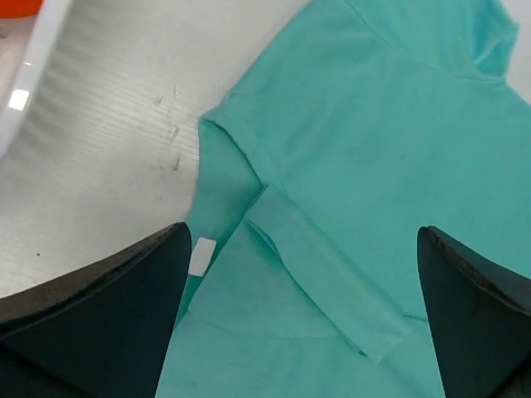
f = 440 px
In the photo, do the fingertips sit to the right or to the left of the small white label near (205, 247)?

right

Consider the teal cloth near (377, 125). Is the small white label to its right or its left in the image?

left

To land on the small white label, should the teal cloth near (377, 125) move up or down on screen?

down

After the gripper moves 7 inches in its pointing direction, are the fingertips short of the point level with the small white label?

no

